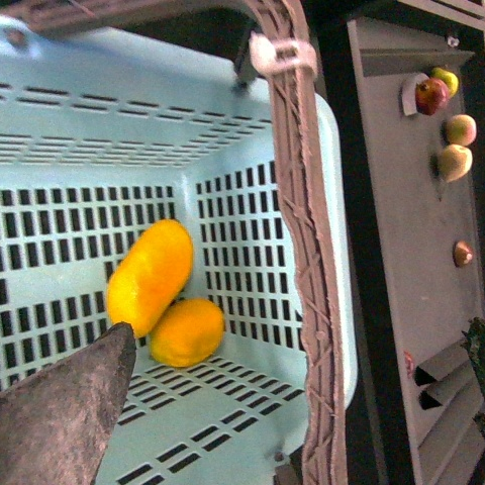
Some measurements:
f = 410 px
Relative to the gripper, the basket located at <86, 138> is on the left.
